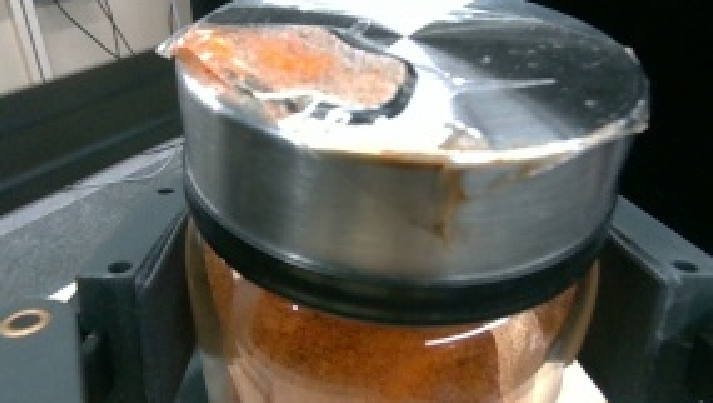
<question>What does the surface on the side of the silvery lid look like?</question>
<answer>It has a shiny, brushed-metal look with some brownish smudges.</answer>
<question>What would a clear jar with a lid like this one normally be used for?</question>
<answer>It is normally used for storing dry foods such as ground spices.</answer>
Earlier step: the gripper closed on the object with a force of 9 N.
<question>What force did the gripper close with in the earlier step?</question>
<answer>The gripper closed with a force of 9 N.</answer>
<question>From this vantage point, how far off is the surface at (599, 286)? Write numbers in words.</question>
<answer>Eight centimetres.</answer>
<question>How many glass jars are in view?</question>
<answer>One jar.</answer>
